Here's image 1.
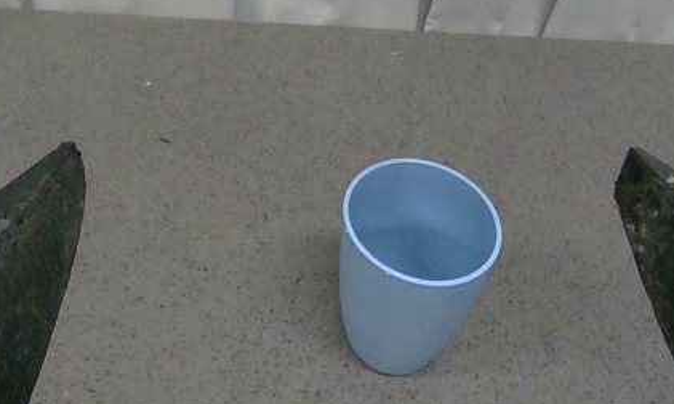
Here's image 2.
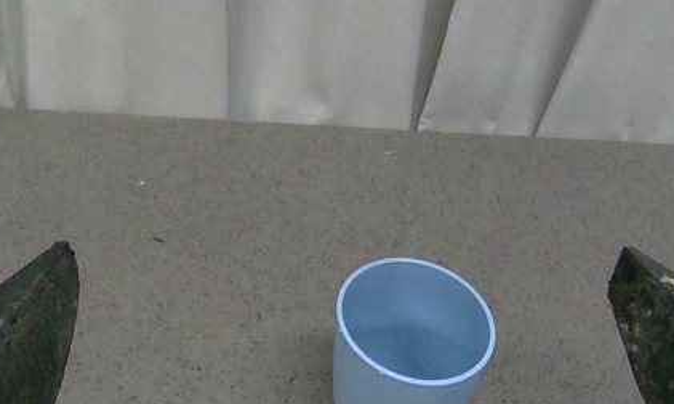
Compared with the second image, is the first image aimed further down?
yes

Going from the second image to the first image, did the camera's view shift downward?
yes

